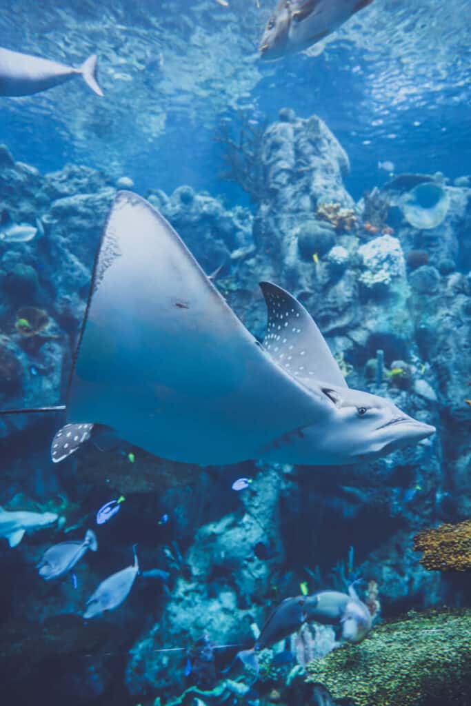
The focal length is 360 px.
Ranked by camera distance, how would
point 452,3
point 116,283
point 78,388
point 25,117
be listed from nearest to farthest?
point 116,283 < point 78,388 < point 452,3 < point 25,117

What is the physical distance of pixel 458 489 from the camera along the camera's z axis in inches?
255

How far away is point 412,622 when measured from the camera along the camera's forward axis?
4.18 metres

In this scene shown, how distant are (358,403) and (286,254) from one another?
7.74 m

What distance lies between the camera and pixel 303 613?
3.68m

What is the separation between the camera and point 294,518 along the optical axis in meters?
5.86

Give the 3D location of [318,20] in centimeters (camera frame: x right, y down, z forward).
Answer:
(96, -384, 419)

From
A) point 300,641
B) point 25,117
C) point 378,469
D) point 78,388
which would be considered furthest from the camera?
point 25,117

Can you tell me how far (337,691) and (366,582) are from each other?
2.40 meters

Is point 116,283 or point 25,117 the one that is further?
point 25,117

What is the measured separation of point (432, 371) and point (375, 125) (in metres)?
26.6

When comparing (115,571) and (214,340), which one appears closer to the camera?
(214,340)

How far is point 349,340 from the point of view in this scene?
7594 mm

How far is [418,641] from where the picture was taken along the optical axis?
351cm

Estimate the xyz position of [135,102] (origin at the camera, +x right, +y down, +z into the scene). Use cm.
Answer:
(-711, -1782, 2580)

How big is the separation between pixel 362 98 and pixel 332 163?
52.9 feet

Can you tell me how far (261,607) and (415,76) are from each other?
27343 millimetres

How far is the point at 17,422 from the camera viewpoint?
6.33m

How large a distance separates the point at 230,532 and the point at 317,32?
264 inches

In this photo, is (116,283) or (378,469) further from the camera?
(378,469)

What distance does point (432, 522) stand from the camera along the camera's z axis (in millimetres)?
5672

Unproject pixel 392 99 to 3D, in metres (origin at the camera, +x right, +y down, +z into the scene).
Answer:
(10.12, -16.32, 23.36)

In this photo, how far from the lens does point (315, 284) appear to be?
841 cm
